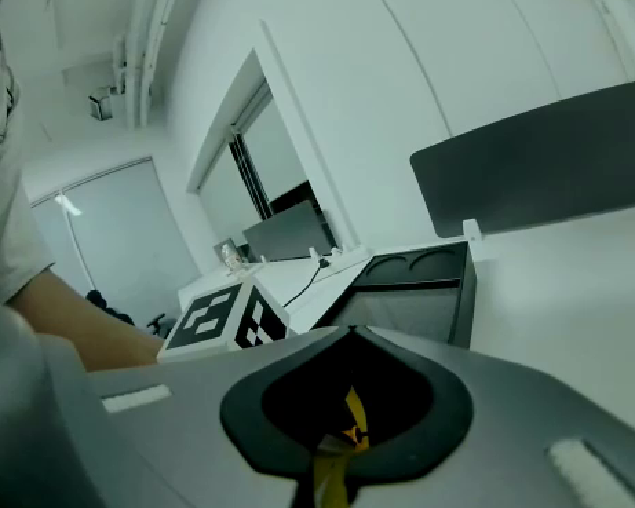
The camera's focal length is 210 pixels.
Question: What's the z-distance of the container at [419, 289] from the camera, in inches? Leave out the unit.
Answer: 11.4

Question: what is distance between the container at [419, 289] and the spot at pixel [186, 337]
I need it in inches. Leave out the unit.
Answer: 11.3

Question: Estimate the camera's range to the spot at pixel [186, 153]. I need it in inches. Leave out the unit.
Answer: 76.0

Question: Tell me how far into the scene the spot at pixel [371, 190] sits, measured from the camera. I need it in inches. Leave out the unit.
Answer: 26.9

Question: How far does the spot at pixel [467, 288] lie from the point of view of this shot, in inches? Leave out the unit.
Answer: 9.5

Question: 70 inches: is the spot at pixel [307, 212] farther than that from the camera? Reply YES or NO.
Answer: NO

